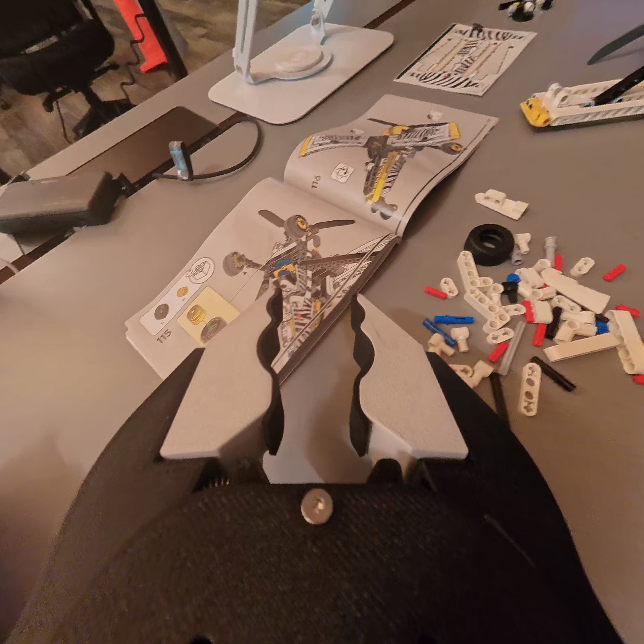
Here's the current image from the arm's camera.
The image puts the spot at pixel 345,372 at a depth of 7.0in.
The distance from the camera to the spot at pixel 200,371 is 3.4in.
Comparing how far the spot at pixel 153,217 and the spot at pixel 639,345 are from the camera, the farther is the spot at pixel 153,217.
